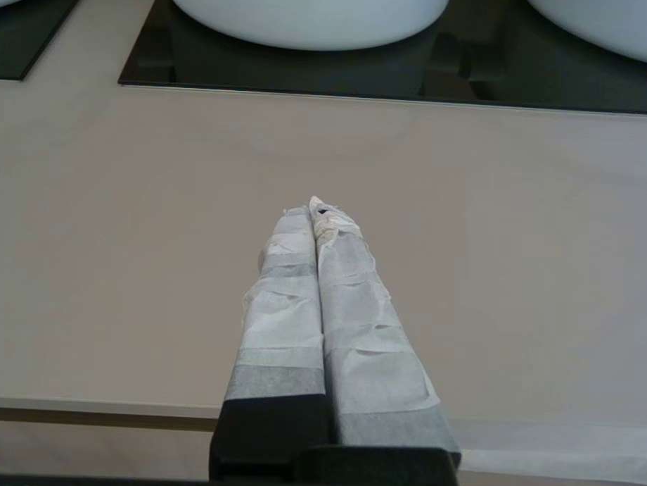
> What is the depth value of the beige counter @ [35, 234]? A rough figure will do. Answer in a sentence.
Looking through the camera, the beige counter @ [35, 234] is about 27 cm away.
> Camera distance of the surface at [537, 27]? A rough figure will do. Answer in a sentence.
Seen from the camera, the surface at [537, 27] lies at a depth of 48 cm.
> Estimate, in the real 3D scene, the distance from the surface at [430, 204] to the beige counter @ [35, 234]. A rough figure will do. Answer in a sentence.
The real-world distance between the surface at [430, 204] and the beige counter @ [35, 234] is approximately 26 cm.
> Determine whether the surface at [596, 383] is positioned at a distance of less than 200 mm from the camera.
no
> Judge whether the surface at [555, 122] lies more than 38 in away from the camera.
no
